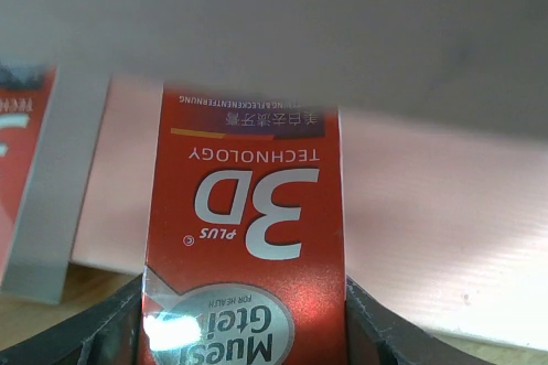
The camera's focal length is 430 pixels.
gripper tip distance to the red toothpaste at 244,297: 3.4 cm
